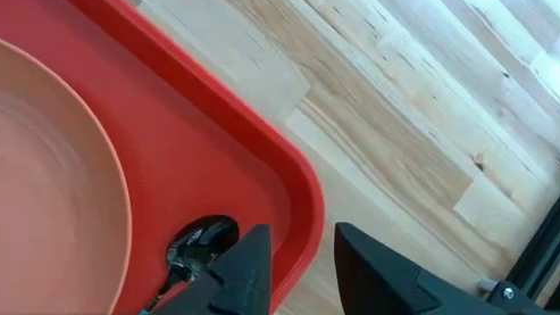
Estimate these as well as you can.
is point (340, 81) more distant from the lens than point (351, 249)
Answer:
Yes
I need the depth offset of point (475, 249) relative to point (80, 116), please. In inches, please. Digits only.
Answer:
4
Check whether the distance from the camera to point (74, 18) is below 7 in.
Answer:
No
i need the depth for point (444, 175)
In inches, please. Digits only.
Answer:
13
Estimate how far from the lens point (469, 102) is. In inches, please. Digits only.
Answer:
13
